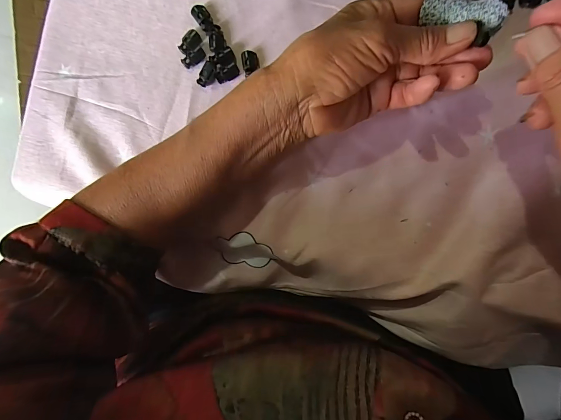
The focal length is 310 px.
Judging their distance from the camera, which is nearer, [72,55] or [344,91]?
[344,91]

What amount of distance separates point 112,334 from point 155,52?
231 millimetres

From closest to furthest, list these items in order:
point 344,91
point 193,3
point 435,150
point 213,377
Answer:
point 213,377
point 344,91
point 435,150
point 193,3

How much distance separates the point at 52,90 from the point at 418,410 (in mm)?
372

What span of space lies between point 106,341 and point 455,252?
244 millimetres

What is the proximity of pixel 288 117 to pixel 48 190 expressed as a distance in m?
0.24

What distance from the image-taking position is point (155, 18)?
0.913ft

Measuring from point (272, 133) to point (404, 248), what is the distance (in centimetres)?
13.5

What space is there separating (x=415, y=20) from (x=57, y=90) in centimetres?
30.2

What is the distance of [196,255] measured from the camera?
290mm

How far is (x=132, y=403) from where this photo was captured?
5.84 inches

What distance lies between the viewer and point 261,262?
289 millimetres

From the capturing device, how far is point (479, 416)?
0.17 meters

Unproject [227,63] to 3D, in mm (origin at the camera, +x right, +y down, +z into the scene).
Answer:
(-44, -124, 266)

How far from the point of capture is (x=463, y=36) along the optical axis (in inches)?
7.32

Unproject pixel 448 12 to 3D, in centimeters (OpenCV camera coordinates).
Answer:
(10.4, -12.2, 19.5)

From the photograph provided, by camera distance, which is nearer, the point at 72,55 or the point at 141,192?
the point at 141,192

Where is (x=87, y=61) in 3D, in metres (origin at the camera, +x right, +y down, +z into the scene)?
(-0.175, -0.135, 0.285)

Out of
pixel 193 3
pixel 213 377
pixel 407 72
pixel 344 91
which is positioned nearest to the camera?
pixel 213 377

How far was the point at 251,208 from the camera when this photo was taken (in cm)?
26.4

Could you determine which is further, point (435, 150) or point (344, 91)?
point (435, 150)

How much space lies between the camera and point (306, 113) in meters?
0.20

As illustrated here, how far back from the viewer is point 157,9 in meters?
0.28
